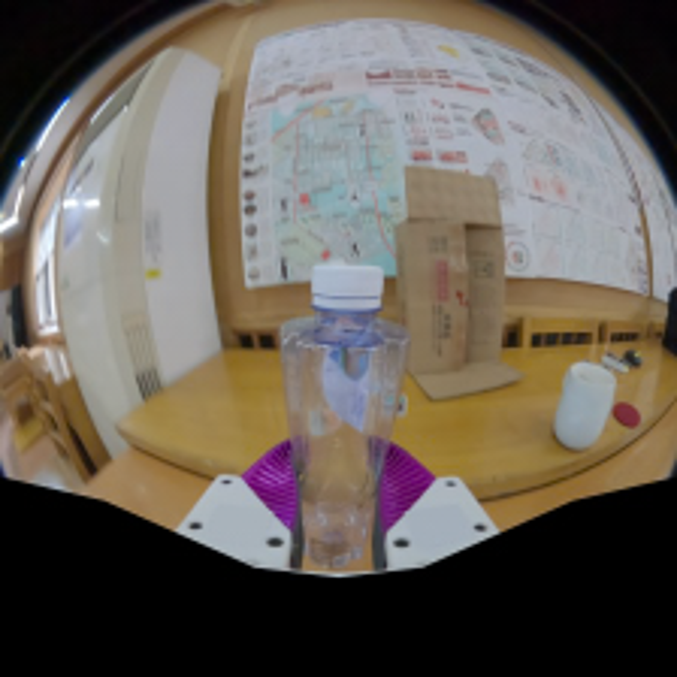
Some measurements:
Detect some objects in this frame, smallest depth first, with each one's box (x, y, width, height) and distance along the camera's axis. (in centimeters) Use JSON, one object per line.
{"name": "cardboard box", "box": [396, 166, 124, 233], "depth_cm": 42.2}
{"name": "wooden chair", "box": [502, 317, 18, 31], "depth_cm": 63.4}
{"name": "wooden chair", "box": [239, 329, 39, 22], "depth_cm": 82.5}

